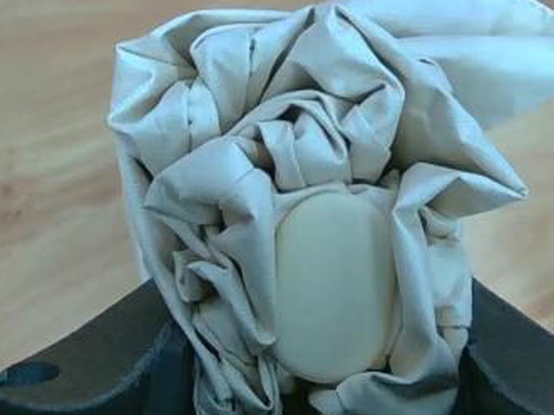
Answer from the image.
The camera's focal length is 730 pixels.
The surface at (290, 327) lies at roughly 0.090 m from the camera.
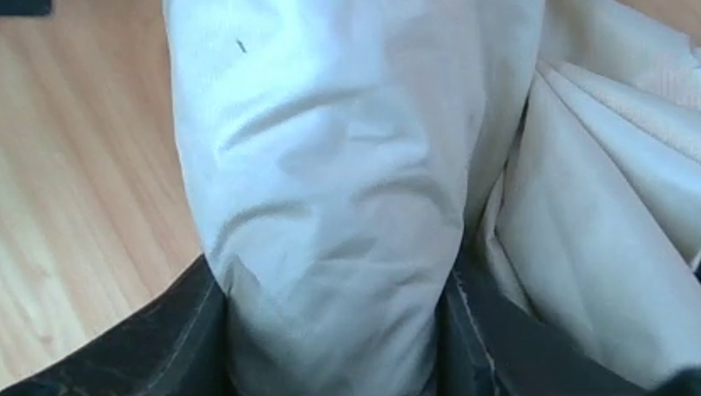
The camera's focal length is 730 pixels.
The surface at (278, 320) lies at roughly 0.103 m from the camera.
